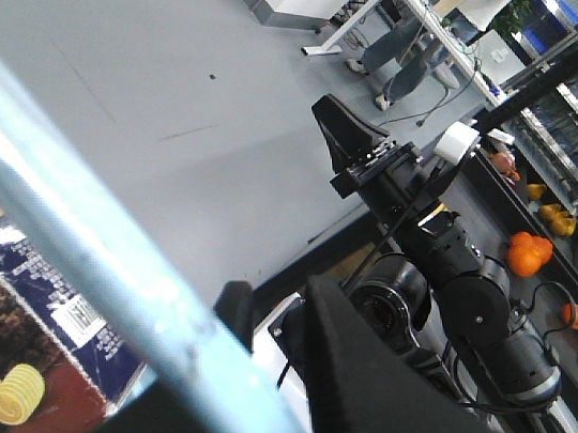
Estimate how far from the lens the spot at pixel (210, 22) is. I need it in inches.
It's about 104 inches away.

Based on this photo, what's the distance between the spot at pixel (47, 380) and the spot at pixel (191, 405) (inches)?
Just about 9 inches.

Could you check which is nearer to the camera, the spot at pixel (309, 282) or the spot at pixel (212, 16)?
The spot at pixel (309, 282), I think.

